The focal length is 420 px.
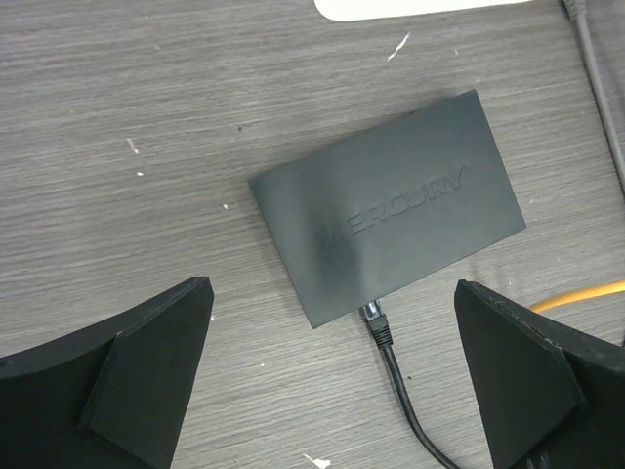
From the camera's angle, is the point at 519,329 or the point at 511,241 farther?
the point at 511,241

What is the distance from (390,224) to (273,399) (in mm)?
141

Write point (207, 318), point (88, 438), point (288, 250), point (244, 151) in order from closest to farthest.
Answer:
point (88, 438) < point (207, 318) < point (288, 250) < point (244, 151)

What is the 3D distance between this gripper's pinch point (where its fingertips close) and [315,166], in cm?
12.3

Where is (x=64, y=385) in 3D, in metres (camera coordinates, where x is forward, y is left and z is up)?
(0.074, 0.042, -0.026)

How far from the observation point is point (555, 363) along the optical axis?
0.254ft

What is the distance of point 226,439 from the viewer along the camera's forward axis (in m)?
0.28

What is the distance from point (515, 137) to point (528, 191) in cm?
4.1

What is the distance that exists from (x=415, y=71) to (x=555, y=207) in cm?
14.4

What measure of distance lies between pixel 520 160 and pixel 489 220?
0.209ft

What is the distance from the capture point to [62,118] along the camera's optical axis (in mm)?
265

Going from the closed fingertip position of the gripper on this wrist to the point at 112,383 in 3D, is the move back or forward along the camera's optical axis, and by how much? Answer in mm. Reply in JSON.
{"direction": "back", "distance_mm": 61}

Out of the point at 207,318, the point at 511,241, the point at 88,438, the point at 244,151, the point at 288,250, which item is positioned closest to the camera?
the point at 88,438

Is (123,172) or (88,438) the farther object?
(123,172)

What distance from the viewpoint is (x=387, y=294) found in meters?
0.27

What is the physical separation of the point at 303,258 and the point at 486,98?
0.17m

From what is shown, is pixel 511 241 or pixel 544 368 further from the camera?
pixel 511 241

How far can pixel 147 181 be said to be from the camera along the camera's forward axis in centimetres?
27.2

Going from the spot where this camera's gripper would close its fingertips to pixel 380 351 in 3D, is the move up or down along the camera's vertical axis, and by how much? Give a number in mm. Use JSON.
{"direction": "down", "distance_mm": 63}

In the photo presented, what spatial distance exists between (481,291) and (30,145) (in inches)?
10.65

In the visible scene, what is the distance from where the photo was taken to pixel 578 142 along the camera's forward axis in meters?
0.30

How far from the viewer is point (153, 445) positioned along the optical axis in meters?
0.11

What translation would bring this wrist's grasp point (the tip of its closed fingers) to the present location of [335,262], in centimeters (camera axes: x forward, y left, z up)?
(11.1, -0.8, 0.1)

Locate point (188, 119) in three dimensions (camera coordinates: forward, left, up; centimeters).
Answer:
(27.3, 7.8, 7.3)

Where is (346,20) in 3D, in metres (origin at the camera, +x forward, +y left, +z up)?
(0.280, -0.023, 0.143)

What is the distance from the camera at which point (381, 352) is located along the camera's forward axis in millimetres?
292

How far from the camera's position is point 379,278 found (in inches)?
10.37
